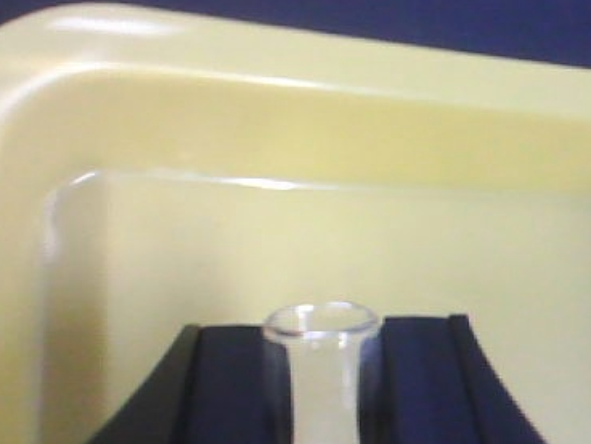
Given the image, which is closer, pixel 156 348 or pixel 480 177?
pixel 156 348

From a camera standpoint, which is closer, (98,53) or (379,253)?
(98,53)

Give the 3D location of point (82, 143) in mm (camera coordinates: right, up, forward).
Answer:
(-44, 16, 165)

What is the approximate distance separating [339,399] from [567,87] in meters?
0.111

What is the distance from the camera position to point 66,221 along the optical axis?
6.69 inches

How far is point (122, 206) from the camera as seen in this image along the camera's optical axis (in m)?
0.176

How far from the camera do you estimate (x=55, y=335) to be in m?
0.163

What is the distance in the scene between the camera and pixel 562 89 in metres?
0.190

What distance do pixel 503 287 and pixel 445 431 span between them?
0.381 ft

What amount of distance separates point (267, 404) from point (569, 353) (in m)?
0.128

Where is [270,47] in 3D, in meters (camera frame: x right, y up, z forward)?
(-0.005, 0.037, 0.165)

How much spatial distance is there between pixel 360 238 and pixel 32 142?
0.080 metres

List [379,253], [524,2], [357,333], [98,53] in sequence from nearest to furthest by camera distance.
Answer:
[357,333]
[98,53]
[379,253]
[524,2]

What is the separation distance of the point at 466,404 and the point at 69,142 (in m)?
0.099

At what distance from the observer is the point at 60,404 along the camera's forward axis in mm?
160

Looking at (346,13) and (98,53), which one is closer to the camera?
(98,53)

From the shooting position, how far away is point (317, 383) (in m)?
0.114

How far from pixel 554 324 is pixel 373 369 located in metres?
0.113

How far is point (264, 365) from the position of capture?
111 mm

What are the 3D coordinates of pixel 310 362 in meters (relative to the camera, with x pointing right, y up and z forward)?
(0.002, -0.020, 0.113)

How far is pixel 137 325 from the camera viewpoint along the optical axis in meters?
0.173

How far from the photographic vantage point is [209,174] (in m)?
0.185

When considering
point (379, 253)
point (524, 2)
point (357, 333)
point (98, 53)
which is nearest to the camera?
point (357, 333)
